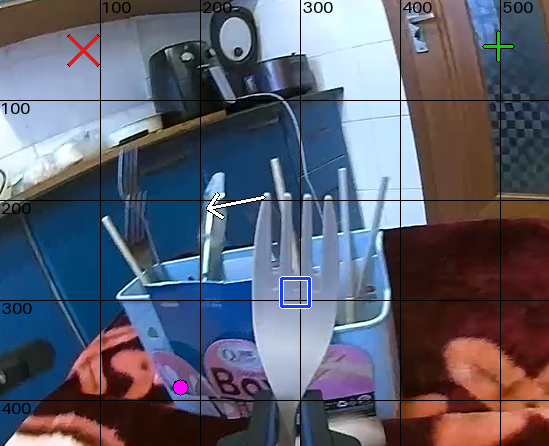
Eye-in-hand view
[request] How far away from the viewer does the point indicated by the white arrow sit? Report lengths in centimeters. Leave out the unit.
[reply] 30.3
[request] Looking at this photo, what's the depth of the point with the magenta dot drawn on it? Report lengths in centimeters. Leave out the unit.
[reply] 27.8
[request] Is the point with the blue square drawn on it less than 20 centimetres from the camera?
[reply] Yes.
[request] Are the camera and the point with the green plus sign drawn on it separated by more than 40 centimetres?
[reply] Yes.
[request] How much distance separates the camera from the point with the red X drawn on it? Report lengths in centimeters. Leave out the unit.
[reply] 122.4
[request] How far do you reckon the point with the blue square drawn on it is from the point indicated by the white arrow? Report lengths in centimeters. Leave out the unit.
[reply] 17.9
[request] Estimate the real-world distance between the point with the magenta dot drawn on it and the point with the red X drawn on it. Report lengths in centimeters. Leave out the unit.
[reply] 136.4
